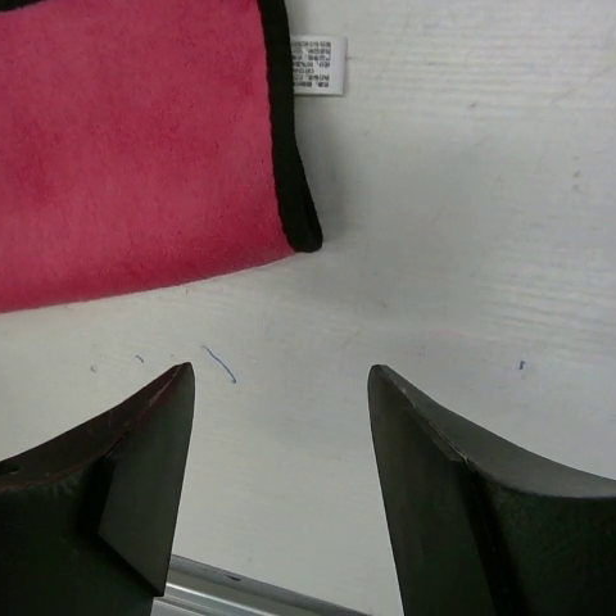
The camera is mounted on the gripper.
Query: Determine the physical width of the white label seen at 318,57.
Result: ~2 cm
